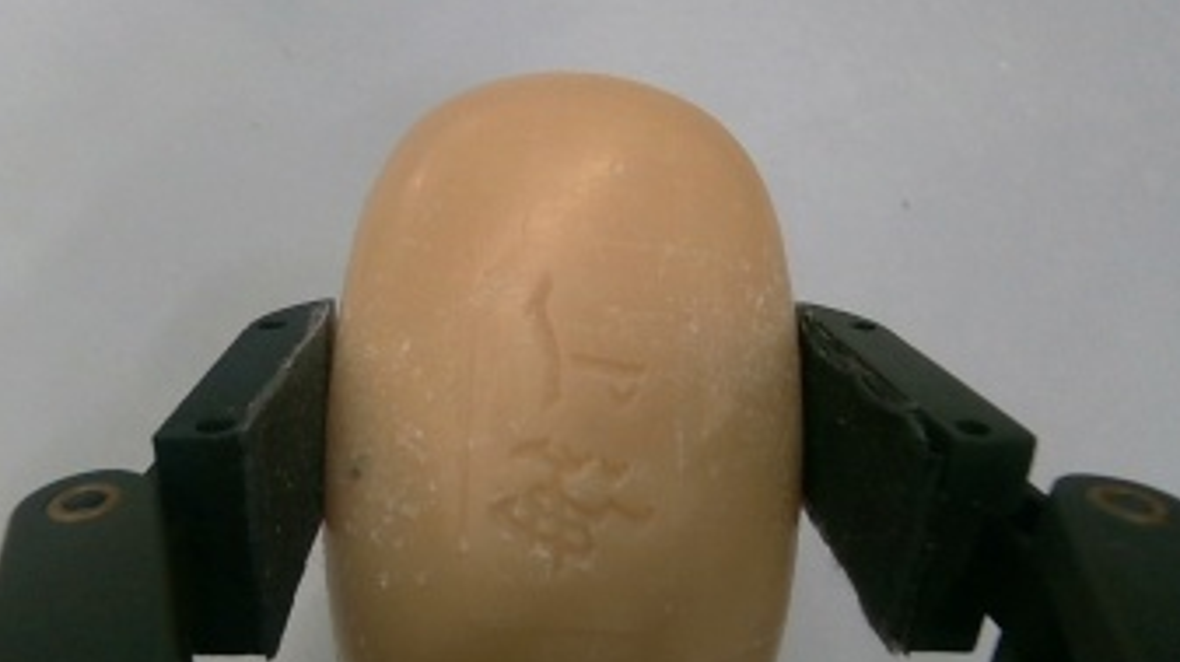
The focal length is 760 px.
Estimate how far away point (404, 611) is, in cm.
8.5
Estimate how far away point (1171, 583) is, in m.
0.060
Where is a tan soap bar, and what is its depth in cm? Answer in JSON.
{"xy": [565, 439], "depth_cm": 8.3}
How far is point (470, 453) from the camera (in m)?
0.084
